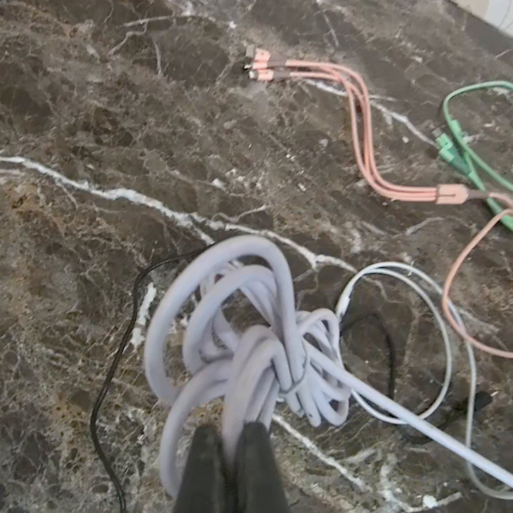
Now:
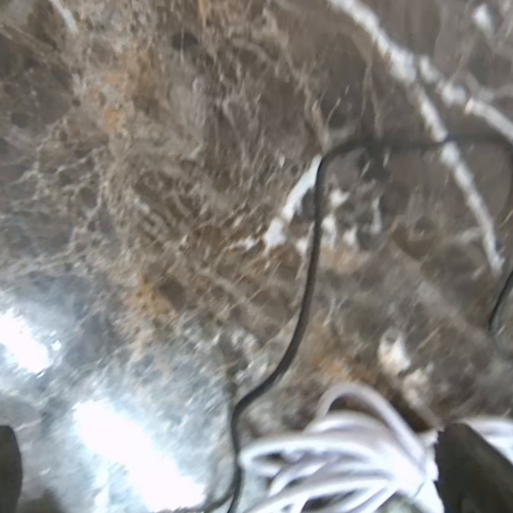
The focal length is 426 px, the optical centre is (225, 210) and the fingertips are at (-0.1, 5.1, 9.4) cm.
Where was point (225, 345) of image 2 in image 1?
[125, 421]
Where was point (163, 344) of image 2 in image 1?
[82, 437]
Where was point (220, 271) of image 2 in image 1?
[108, 373]
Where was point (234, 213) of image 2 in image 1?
[108, 333]
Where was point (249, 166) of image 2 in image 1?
[110, 303]
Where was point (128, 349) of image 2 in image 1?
[58, 450]
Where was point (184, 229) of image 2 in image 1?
[79, 355]
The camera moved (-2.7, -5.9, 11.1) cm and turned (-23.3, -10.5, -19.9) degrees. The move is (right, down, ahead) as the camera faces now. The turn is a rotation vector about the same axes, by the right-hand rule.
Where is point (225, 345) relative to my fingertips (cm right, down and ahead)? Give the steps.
Match in image 1: (125, 421)
Lens distortion: small
With the camera's turn undone = (125, 421) rotated by (23.3, 10.5, 19.9) degrees = (180, 205)
Parallax in y = 205 − 345 = -140 px
Pixels from centre = 205 − 210 = -5 px
Depth = (focal length × move down − pixels from centre × move ahead) / parallax = (426 × (-5.9) − (-5) × 11.1) / (-140) = (-2513.4 − (-55.5)) / (-140) = -2457.9 / (-140) = 17.6 cm
Right of the camera ≈ 0.0 cm
Down from the camera ≈ 5.2 cm
Offset = (right, down, depth) − fingertips = (0.0, 5.2, 17.6) − (-0.1, 5.1, 9.4) = (0.1, 0.1, 8.2) cm
Between the fingers? no
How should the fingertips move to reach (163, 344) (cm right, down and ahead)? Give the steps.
Match in image 1: (82, 437)
Lens distortion: small
With the camera's turn undone = (82, 437) rotated by (23.3, 10.5, 19.9) degrees = (143, 203)
Parallax in y = 203 − 344 = -141 px
Pixels from centre = 203 − 210 = -7 px
Depth = (focal length × move down − pixels from centre × move ahead) / parallax = (426 × (-5.9) − (-7) × 11.1) / (-141) = (-2513.4 − (-77.7)) / (-141) = -2435.7 / (-141) = 17.3 cm
Right of the camera ≈ -2.5 cm
Down from the camera ≈ 5.1 cm
Offset = (right, down, depth) − fingertips = (-2.5, 5.1, 17.3) − (-0.1, 5.1, 9.4) = (-2.4, 0.0, 7.9) cm
Between the fingers? no
